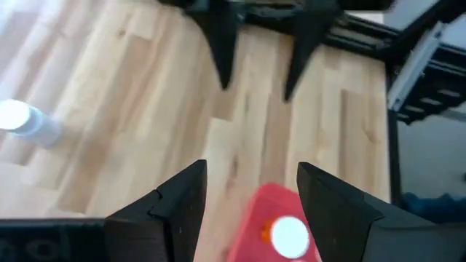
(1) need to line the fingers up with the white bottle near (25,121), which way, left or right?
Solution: Left.
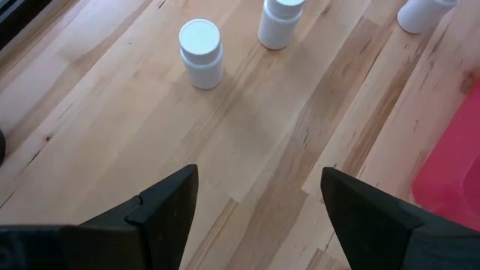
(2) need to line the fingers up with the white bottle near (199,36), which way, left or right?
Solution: Left.
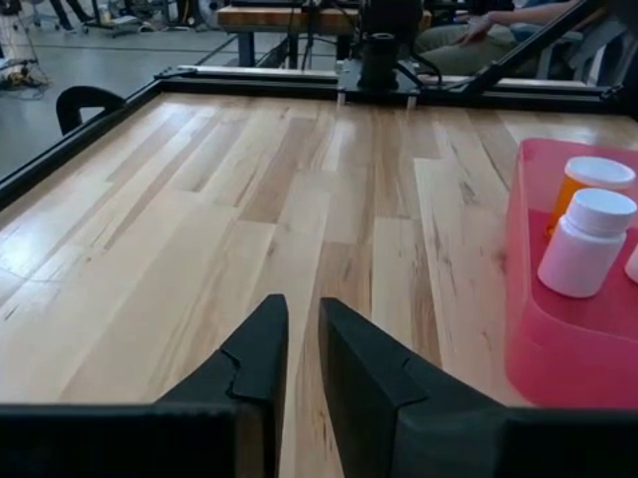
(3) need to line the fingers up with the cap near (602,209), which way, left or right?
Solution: Right.
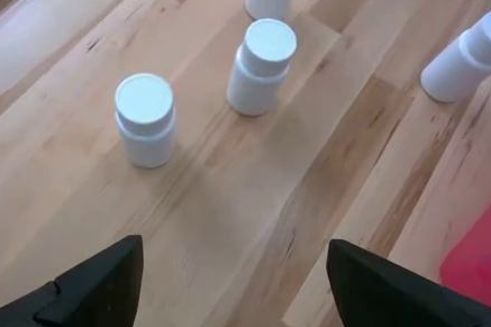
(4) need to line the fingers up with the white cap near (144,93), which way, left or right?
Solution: Left.
